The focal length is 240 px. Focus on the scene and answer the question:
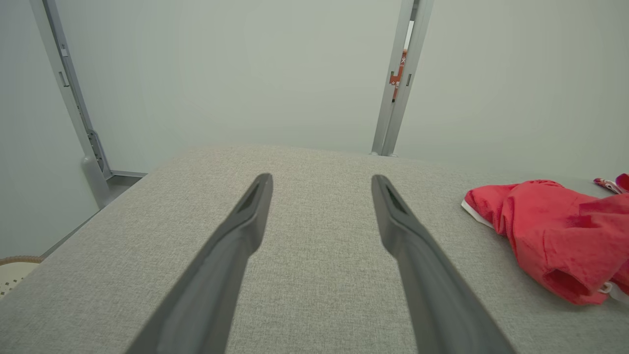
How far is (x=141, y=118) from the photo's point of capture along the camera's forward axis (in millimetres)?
779

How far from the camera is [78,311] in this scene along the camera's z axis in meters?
0.189

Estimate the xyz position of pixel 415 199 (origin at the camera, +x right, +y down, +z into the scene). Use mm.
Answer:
(148, 44, 344)

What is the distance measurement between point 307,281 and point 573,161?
1.076 m

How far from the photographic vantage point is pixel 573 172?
0.803m

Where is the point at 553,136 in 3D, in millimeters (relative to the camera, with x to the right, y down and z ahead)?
(783, -109, 750)

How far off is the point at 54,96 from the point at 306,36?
2.058 feet

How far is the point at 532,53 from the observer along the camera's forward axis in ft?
2.110

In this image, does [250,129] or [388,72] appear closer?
[388,72]

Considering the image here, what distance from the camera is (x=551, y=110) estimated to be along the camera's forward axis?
71.3 centimetres

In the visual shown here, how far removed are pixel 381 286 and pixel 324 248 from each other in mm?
67

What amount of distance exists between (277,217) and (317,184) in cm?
9.1

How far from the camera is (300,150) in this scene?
0.479 meters

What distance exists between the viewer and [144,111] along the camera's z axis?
766 mm

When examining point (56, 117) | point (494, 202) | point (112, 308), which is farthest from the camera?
point (56, 117)

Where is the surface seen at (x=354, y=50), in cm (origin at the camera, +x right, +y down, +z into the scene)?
(11.5, -33.6, 66.9)

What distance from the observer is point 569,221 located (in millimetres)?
250

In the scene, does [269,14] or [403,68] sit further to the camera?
[403,68]

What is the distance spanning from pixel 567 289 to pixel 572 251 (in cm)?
3.8

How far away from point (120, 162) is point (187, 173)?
2.288ft

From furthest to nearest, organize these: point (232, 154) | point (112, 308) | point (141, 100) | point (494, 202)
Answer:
1. point (141, 100)
2. point (232, 154)
3. point (494, 202)
4. point (112, 308)

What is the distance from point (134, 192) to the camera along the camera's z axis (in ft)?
1.137

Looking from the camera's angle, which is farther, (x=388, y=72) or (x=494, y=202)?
(x=388, y=72)
